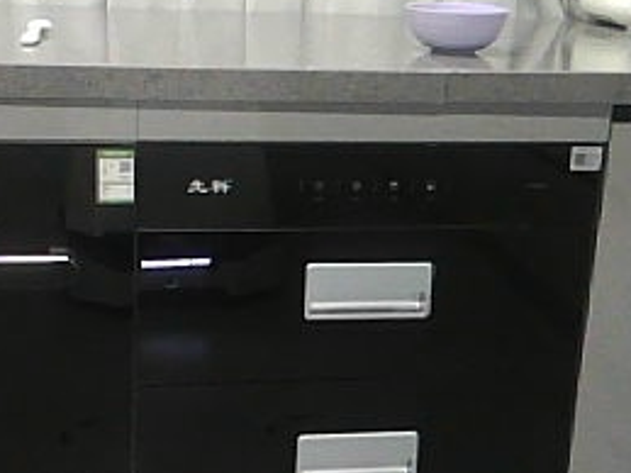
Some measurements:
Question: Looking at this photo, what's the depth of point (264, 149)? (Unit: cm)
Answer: Roughly 144.1 centimeters.

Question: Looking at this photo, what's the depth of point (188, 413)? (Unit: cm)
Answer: Roughly 152.4 centimeters.

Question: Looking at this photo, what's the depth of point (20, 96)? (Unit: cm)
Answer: Roughly 136.3 centimeters.

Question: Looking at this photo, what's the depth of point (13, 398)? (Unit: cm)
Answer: Roughly 146.4 centimeters.

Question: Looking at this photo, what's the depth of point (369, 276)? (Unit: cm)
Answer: Roughly 151.8 centimeters.

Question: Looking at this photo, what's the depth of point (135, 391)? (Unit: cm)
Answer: Roughly 149.7 centimeters.

